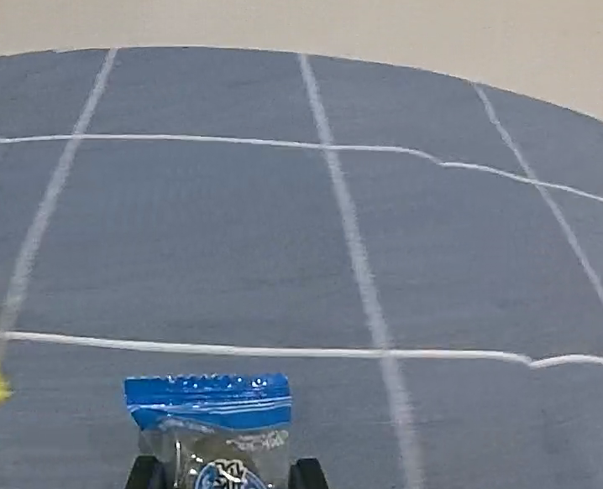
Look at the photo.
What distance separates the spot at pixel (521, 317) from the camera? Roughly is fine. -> Approx. 191 millimetres
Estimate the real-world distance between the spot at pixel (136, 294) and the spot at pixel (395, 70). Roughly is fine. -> Approx. 258 millimetres
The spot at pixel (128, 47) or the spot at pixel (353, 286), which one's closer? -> The spot at pixel (353, 286)
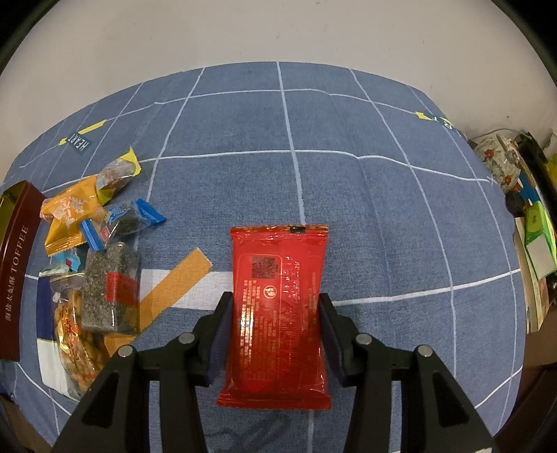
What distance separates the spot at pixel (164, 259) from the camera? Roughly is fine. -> Approx. 134 millimetres
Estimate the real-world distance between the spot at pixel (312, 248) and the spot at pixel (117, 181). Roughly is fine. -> Approx. 169 millimetres
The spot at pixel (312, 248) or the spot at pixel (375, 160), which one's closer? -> The spot at pixel (312, 248)
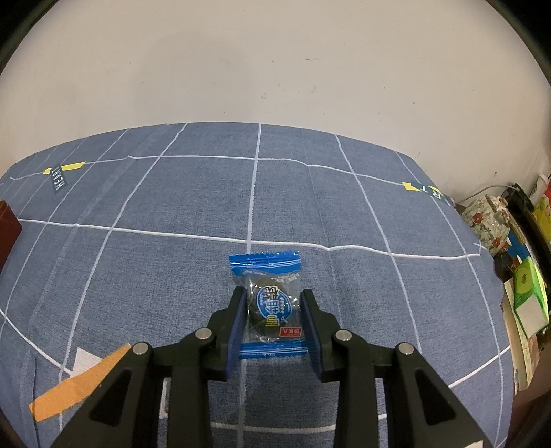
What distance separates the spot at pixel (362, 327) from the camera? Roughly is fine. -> Approx. 120 millimetres
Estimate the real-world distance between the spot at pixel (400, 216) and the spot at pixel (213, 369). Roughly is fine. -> Approx. 224 millimetres
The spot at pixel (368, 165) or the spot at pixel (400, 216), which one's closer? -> The spot at pixel (400, 216)
